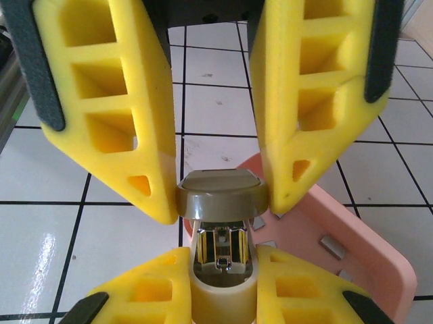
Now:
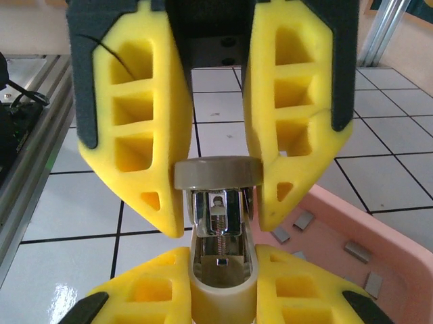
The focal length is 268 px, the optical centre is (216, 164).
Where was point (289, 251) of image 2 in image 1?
[261, 239]
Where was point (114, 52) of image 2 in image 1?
moved
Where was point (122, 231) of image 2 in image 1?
[87, 200]
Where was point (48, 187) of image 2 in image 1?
[11, 143]
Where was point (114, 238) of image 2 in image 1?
[78, 207]
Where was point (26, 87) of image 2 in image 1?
out of view
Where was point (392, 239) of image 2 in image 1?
[371, 241]
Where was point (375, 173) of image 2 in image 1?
[370, 162]
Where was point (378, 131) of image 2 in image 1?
[383, 115]
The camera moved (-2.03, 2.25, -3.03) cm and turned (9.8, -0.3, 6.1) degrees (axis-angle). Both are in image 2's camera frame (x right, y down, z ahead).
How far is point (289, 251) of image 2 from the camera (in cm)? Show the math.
In image 1: (261, 239)
Lens distortion: small
Without the rotation = (261, 239) rotated by (-9.8, 0.3, -6.1) degrees = (276, 286)
Parallax in y = 286 - 251 = 35 px
Pixels from centre = 286 - 164 = 122 px
Depth = (focal length * move down - pixels from centre * move ahead) / parallax = (268 * 2.25 - 122 * (-3.03)) / 35 = (603 - (-369.66)) / 35 = 972.66 / 35 = 27.8 cm
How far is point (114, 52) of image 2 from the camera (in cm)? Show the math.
In image 1: it moved, so can't triangulate
Depth: about 7.1 cm
